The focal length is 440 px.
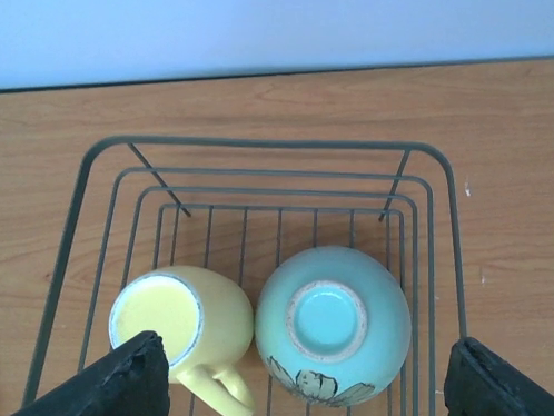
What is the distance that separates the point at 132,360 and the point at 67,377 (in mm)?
355

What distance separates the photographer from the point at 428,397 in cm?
33.4

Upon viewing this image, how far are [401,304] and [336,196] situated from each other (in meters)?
0.122

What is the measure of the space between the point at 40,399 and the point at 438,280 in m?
0.341

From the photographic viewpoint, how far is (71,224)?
29.6cm

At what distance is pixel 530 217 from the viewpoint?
36.4 centimetres

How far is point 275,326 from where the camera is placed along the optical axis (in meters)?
0.301

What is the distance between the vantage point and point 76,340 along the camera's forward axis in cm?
38.7

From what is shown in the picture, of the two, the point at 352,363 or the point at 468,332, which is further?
the point at 468,332

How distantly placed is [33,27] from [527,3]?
42.9 cm

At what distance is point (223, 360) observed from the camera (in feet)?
0.940

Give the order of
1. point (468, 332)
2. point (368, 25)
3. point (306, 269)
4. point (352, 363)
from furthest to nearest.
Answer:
point (368, 25)
point (468, 332)
point (306, 269)
point (352, 363)

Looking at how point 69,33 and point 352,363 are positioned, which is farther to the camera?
point 69,33

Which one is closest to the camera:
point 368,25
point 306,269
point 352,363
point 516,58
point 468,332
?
point 352,363

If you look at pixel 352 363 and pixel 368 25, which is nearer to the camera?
pixel 352 363

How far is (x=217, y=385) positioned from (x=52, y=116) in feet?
1.105

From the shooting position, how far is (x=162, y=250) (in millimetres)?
401

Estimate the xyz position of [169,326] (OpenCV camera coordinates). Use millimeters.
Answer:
(-62, 69, 259)

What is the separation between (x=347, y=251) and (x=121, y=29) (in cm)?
28.1

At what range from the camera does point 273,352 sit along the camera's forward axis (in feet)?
0.990

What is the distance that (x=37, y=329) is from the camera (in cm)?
39.5

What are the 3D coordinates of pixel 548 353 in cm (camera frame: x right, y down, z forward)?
(21.6, 11.5, 33.2)

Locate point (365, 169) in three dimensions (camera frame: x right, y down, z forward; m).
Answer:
(0.082, -0.035, 0.398)
